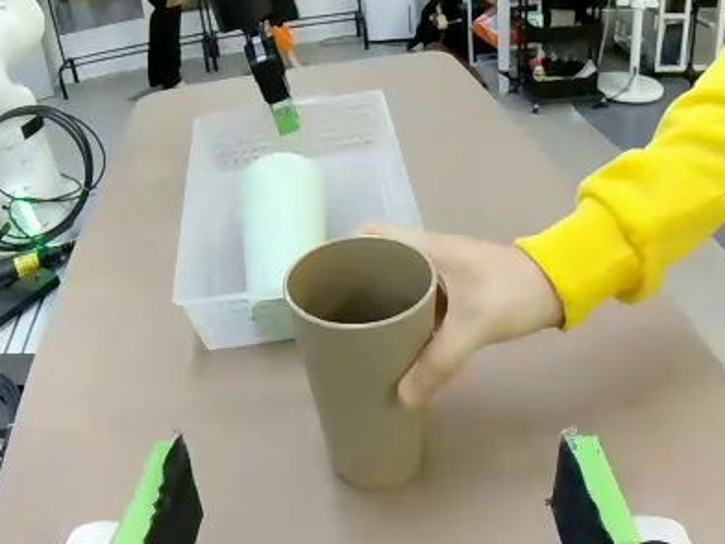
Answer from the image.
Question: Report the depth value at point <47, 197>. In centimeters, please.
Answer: 105.0 centimeters

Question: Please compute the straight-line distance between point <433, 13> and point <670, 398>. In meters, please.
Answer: 3.651 meters

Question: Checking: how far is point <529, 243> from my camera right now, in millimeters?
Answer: 397 millimeters

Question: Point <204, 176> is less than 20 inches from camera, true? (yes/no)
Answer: no

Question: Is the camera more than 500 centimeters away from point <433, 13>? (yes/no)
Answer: no

